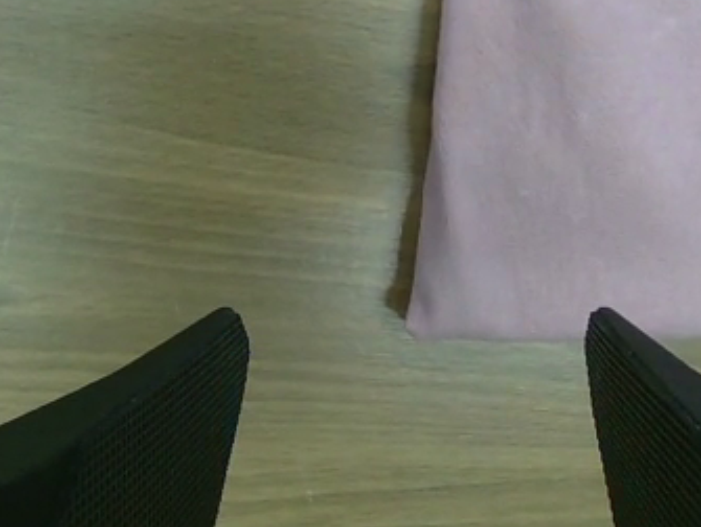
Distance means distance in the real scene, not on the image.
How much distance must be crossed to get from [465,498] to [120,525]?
0.167 meters

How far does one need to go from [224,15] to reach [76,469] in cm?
12.9

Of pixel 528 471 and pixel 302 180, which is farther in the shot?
pixel 528 471

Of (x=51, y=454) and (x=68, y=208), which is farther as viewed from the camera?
(x=68, y=208)

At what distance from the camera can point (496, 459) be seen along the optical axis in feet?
0.804

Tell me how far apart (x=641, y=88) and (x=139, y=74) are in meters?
0.127

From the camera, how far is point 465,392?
9.27 inches

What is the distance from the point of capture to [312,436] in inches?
9.08

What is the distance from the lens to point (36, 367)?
0.688ft

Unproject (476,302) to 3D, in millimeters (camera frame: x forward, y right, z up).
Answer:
(224, 35, -11)

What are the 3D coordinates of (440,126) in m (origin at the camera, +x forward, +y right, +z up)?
(0.207, 0.023, 0.035)

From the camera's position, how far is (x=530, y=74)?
0.206 meters

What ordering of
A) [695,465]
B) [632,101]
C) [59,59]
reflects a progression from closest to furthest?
[695,465] < [59,59] < [632,101]

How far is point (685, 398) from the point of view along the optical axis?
0.314ft

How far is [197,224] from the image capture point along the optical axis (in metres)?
0.205

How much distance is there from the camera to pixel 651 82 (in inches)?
8.27

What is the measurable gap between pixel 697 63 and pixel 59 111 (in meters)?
0.161

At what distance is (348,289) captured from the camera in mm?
218

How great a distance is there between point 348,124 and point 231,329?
79mm

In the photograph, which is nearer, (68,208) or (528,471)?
(68,208)

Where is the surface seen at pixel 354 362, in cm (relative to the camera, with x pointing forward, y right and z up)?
(22.6, 0.2, -2.7)

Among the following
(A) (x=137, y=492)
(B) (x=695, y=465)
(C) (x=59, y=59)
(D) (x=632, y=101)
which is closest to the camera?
(B) (x=695, y=465)

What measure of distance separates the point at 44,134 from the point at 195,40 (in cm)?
4.0
